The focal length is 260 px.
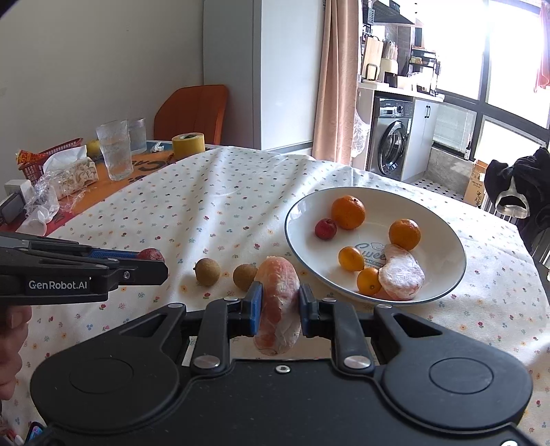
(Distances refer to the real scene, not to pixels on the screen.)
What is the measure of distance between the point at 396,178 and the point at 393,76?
0.88m

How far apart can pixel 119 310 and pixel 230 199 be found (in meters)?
0.24

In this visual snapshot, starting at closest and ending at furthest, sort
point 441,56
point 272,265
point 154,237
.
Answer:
point 272,265
point 154,237
point 441,56

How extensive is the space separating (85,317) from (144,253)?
0.386ft

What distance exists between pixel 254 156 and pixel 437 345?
56.1 centimetres

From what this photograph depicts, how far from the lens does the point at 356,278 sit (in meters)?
0.23

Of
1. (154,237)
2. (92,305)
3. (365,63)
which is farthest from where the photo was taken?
(365,63)

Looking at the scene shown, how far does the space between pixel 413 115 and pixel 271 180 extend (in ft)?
6.38

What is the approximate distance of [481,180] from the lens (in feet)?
5.82

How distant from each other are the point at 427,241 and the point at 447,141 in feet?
8.97

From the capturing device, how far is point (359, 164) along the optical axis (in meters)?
1.61

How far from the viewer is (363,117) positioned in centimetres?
151.8

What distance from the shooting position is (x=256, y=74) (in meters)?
0.92

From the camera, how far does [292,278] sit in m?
0.13

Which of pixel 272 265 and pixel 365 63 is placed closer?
pixel 272 265

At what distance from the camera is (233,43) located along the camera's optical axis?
94.5 centimetres

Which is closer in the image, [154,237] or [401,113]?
[154,237]

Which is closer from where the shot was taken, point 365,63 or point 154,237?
point 154,237

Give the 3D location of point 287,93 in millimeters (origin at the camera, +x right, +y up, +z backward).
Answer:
(25, 593, -1040)

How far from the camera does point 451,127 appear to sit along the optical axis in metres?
2.18

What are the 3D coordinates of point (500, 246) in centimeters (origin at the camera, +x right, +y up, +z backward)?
(34.9, -3.3, -29.8)

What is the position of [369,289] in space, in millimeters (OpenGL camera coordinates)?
(79, -57, -219)

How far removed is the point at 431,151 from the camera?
7.787ft
